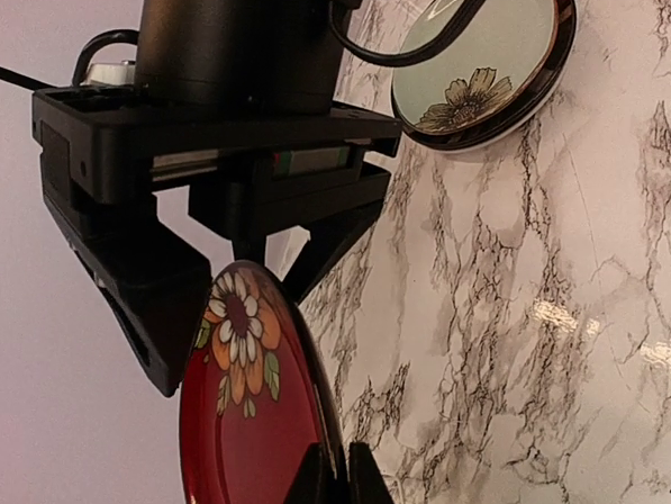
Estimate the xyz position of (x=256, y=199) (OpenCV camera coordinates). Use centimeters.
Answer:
(-1.9, -1.3, 8.9)

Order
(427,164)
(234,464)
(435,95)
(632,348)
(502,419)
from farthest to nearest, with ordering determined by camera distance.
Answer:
(427,164)
(435,95)
(502,419)
(632,348)
(234,464)

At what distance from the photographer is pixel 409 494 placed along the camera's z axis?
289 mm

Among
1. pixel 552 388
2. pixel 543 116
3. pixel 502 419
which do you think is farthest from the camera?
pixel 543 116

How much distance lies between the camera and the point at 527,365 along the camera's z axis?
0.242 metres

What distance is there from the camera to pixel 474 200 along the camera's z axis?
1.050ft

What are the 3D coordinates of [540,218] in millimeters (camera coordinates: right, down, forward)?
(157, -26, 262)

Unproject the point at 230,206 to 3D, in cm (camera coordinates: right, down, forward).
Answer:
(-2.5, -1.1, 8.9)

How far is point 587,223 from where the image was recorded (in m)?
0.228

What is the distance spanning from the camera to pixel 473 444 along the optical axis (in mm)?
257

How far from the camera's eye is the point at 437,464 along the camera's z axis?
10.94 inches

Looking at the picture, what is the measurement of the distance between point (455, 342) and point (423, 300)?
56 mm

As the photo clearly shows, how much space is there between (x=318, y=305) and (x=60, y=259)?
383mm

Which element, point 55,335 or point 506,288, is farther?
point 55,335

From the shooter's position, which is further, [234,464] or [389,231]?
[389,231]

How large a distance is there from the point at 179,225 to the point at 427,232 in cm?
37.2

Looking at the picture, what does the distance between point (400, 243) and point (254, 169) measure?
1.031ft

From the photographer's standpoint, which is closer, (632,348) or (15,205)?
(632,348)

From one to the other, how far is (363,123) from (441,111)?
259 millimetres

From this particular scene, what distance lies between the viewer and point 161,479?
1.913 feet

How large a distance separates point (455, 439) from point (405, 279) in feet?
0.527

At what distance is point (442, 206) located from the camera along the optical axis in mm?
350

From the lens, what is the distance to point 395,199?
0.411 meters
